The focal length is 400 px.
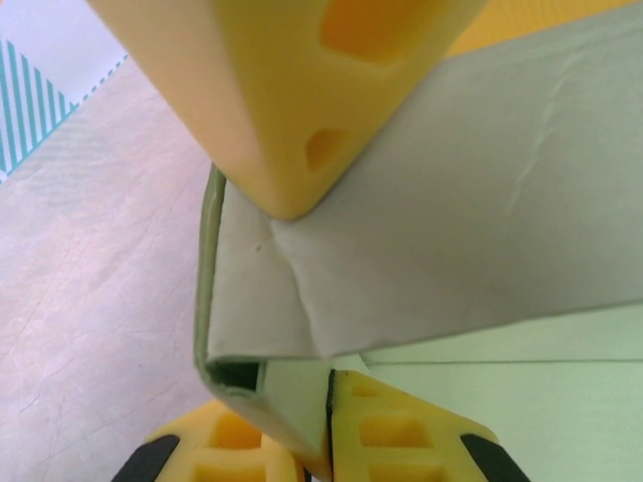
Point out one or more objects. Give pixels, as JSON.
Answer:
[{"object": "box", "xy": [482, 221]}]

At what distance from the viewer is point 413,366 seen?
13.6cm

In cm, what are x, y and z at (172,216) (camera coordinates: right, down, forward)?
(-7.9, -1.4, 21.6)

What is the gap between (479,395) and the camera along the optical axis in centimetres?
12.9

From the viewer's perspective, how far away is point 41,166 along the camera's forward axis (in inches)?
12.07

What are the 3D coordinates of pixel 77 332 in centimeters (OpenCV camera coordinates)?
(-11.6, 4.4, 19.1)

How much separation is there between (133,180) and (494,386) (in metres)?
0.230

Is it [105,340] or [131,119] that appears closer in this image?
[105,340]

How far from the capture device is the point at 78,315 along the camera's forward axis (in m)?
0.198

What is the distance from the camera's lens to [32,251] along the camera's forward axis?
24.5 centimetres

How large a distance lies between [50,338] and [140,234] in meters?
0.067

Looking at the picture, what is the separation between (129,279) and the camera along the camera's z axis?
200 millimetres

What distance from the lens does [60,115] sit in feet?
1.209

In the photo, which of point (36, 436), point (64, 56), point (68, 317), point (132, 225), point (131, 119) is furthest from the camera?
point (64, 56)

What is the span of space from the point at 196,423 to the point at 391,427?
1.32 inches

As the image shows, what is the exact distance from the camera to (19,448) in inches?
6.49

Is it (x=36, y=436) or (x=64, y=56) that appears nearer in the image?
(x=36, y=436)

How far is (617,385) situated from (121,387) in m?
0.182
